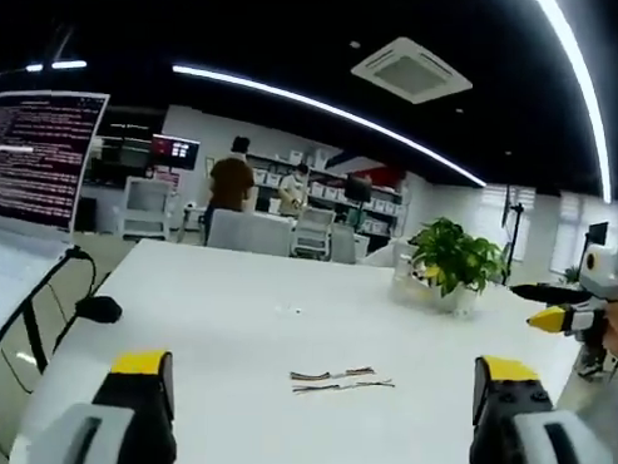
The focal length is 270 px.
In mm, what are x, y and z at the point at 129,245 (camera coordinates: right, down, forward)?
(-1554, 107, 1907)

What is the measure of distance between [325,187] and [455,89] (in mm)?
3961

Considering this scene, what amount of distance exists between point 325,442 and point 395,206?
598.9 cm

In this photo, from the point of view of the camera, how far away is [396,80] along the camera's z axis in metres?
2.470

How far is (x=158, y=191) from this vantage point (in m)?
2.095

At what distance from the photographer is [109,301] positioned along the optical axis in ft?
1.263

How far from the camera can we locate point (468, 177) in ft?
16.915

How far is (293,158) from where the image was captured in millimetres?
5770

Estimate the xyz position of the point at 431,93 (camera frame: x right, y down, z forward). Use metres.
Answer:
(1.364, -1.588, 2.474)

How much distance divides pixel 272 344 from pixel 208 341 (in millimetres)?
123

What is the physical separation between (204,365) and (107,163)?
17.904 ft

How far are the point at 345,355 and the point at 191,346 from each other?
29.2 centimetres

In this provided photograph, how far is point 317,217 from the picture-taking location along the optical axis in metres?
3.318

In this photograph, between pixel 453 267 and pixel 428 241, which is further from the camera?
pixel 428 241

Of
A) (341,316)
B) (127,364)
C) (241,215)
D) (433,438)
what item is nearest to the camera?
(127,364)

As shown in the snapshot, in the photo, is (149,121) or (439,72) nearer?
(439,72)

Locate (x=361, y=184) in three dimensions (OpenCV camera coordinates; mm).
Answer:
(951, -858, 4709)

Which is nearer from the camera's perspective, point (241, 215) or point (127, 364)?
point (127, 364)

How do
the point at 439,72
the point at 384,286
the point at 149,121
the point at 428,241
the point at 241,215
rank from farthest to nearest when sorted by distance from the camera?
the point at 149,121, the point at 439,72, the point at 241,215, the point at 384,286, the point at 428,241

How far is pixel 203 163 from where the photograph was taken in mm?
5075

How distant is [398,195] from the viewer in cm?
587.2

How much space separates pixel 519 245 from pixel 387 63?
4642mm

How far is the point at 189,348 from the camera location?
1.277 ft
